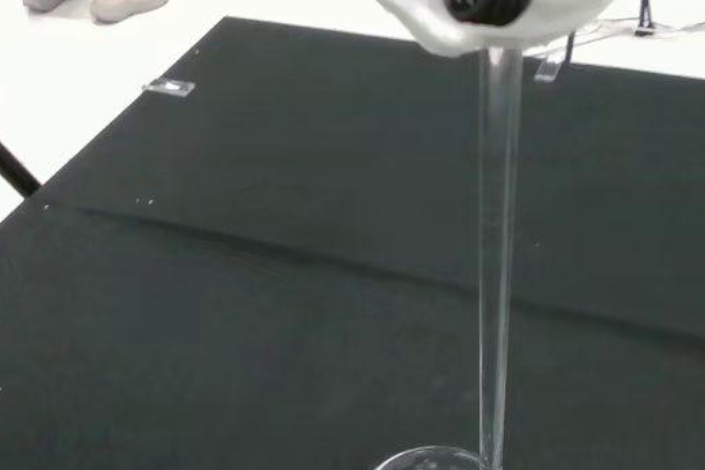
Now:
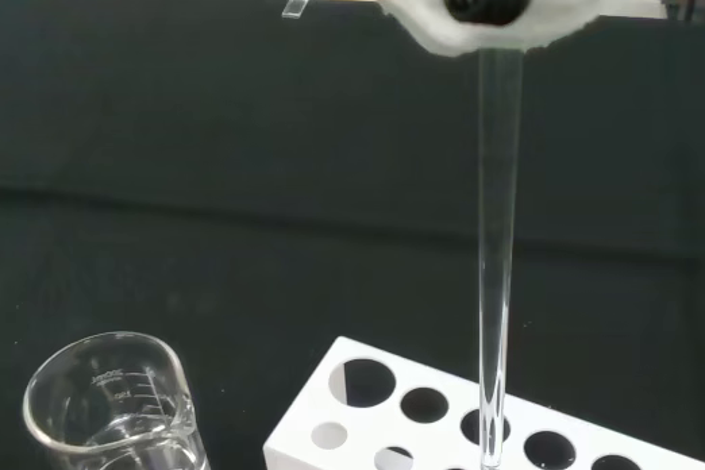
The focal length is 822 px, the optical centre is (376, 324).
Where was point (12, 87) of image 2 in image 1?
[271, 137]
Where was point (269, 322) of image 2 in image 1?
[544, 423]
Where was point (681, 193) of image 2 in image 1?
out of view
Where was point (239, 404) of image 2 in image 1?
out of view
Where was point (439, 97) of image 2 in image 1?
out of view
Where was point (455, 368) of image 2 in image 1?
out of view
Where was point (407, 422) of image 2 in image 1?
out of view
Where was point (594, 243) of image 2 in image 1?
out of view
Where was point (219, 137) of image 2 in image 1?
[478, 208]
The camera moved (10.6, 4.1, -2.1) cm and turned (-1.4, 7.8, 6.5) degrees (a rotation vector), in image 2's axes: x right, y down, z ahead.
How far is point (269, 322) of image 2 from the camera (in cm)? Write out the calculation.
Same point in image 1: (544, 423)
Lens distortion: small
With the camera's turn undone = (544, 423) rotated by (1.4, -7.8, -6.5) degrees = (439, 388)
Shift in x = 439 - 269 = 170 px
Pixels from centre = 439 - 376 = 63 px
Depth = (focal length * move right - pixels from centre * move ahead) / shift = (822 * 10.6 - 63 * (-2.1)) / 170 = (8713.2 - (-132.3)) / 170 = 8845.5 / 170 = 52.0 cm
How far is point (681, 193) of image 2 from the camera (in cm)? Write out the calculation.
Same point in image 1: out of view, so can't triangulate
Estimated depth: about 60.8 cm
